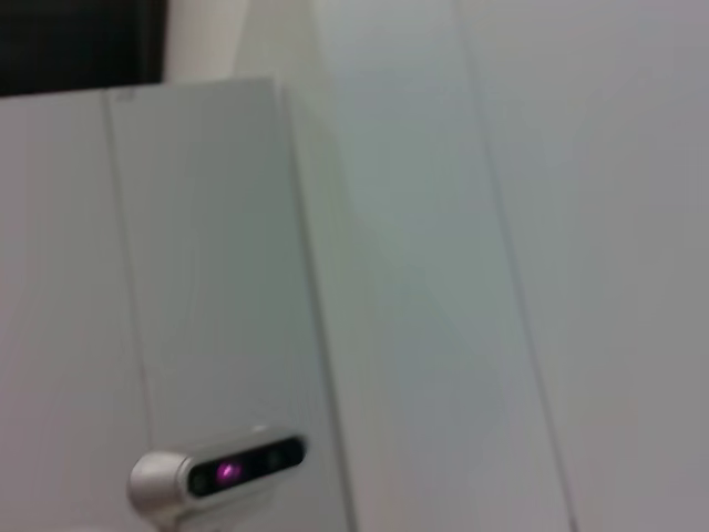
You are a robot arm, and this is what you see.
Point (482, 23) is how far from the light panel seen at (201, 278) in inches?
34
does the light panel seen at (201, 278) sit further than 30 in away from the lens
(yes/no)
Yes.
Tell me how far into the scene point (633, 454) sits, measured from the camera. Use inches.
21
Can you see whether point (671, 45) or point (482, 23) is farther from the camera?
point (482, 23)
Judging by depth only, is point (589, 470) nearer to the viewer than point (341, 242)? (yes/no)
Yes.
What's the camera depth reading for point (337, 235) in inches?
46
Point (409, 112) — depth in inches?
32
